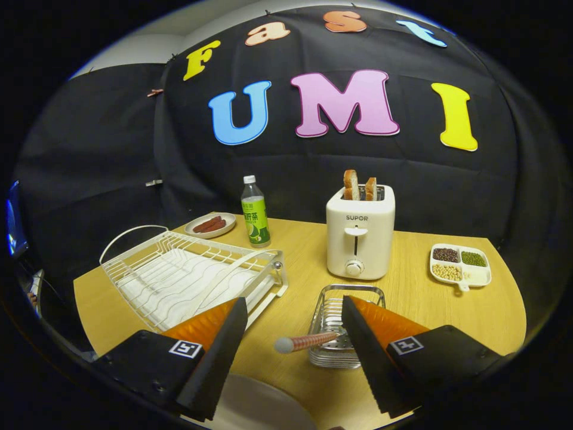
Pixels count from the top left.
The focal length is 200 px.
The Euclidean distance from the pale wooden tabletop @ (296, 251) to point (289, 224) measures 18.4 centimeters.
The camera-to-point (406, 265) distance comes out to 35.1 centimeters.
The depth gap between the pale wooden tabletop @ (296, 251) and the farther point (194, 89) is 23.2 centimeters.
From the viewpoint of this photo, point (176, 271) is 40.6 centimeters away.
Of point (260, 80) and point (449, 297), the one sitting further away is point (260, 80).
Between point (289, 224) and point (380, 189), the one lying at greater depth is point (289, 224).
